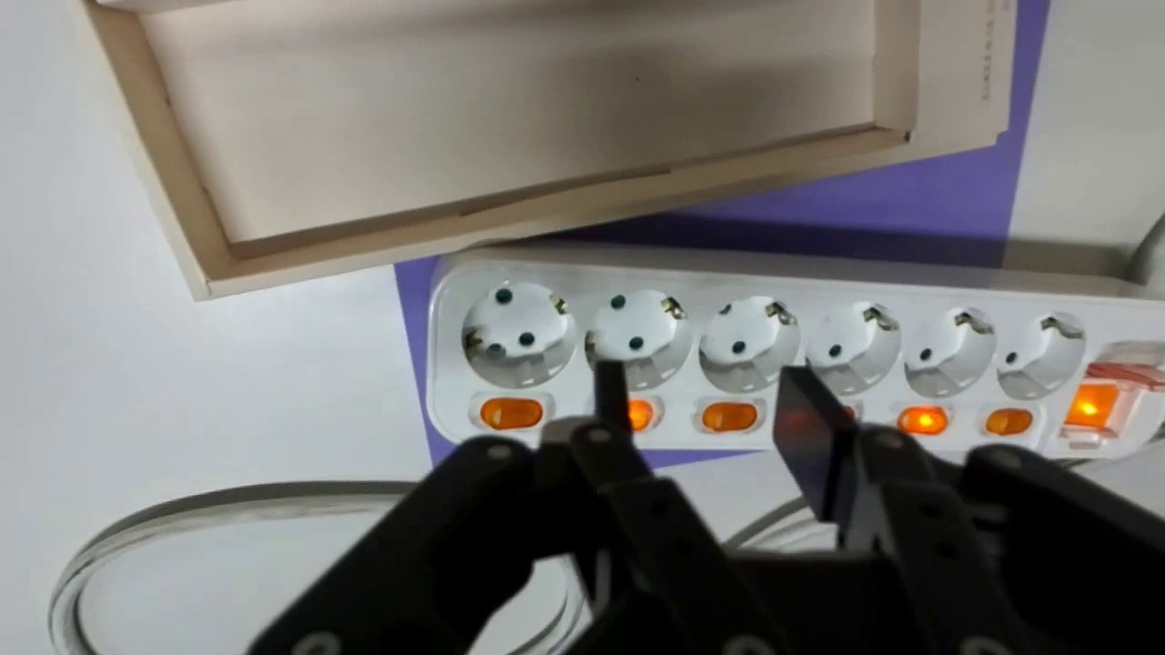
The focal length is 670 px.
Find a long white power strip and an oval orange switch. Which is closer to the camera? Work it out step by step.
Long white power strip: pixel (972, 356), depth ≈ 27.4 cm
Oval orange switch: pixel (507, 412), depth ≈ 23.6 cm
Compare the depths: 23.6 < 27.4
Closer: oval orange switch
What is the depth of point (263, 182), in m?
0.227
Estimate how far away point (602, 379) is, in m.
0.155
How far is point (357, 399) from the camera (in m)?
0.268
